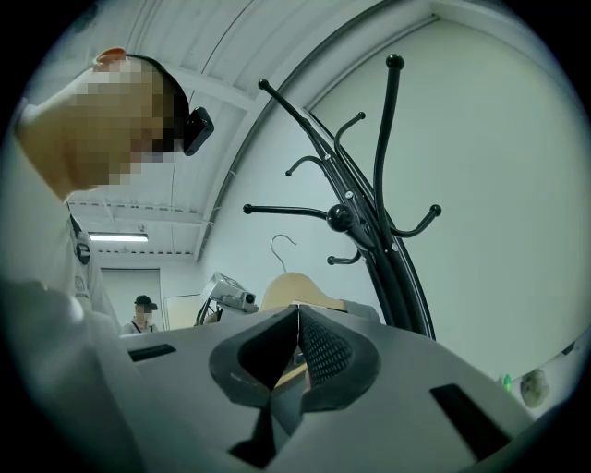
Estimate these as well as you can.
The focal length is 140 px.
(1) Q: distance between the spot at pixel column 403, row 150 and the rack at column 369, row 221?
Solution: 61.2 cm
(2) Is the spot at pixel column 225, row 174 or the rack at column 369, row 221 the nearer one?
Solution: The rack at column 369, row 221
(3) How far away does the spot at pixel column 378, row 232 sit from the point where this was shot?
Solution: 17.8 cm
(4) Would you say the spot at pixel column 403, row 150 sits under 40 cm away from the camera? (Y/N)
Solution: N
(5) what is distance of the spot at pixel column 190, row 273 to the camera
Solution: 299.8 cm
(6) How far away from the viewer does the spot at pixel column 183, row 213 sit?
Solution: 189.4 cm
